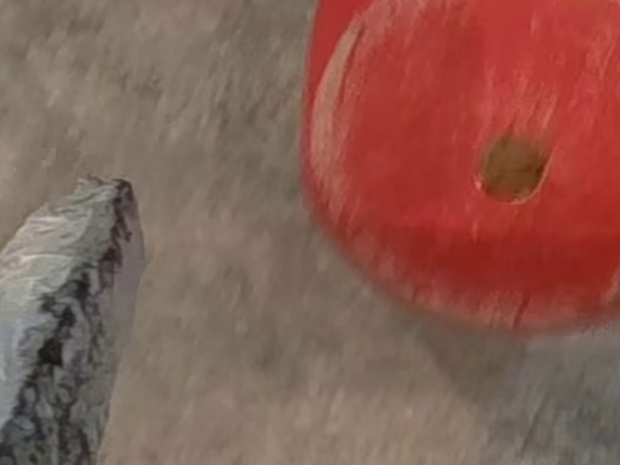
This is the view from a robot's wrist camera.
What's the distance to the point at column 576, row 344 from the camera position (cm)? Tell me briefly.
Close to 18.4 cm.
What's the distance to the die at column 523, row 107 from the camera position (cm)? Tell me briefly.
Close to 11.8 cm.
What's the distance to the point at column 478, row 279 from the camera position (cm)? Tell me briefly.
Close to 12.4 cm.
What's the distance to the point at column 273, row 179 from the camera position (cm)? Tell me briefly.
Close to 18.9 cm.
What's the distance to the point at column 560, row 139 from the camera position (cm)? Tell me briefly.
Close to 11.7 cm.
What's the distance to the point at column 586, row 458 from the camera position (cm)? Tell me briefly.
Close to 19.3 cm.
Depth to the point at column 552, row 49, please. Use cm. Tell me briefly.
11.5 cm, roughly.
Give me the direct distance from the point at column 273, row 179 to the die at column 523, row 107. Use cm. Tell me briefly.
7.9 cm or so.
